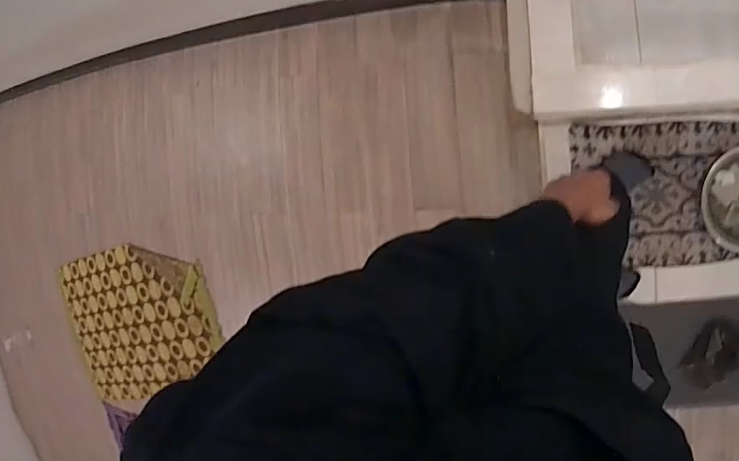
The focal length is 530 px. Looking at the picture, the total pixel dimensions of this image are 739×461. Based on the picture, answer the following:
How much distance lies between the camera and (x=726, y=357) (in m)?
1.224

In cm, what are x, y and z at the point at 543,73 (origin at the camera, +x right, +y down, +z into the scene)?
(38.0, -34.8, 107.3)

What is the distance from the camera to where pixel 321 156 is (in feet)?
5.268

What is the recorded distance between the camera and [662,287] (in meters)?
1.203

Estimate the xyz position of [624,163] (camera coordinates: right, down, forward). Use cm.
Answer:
(63.1, -16.0, 118.1)

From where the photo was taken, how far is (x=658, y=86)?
1.005 meters

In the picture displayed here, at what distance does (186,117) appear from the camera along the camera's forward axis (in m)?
1.775

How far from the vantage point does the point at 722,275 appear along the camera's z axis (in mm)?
1144

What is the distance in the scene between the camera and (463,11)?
1.413 meters

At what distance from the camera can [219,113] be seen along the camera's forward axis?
1.710m

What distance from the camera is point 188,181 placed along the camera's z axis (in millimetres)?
1806

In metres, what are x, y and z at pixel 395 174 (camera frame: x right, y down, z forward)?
(0.076, -0.162, 1.529)
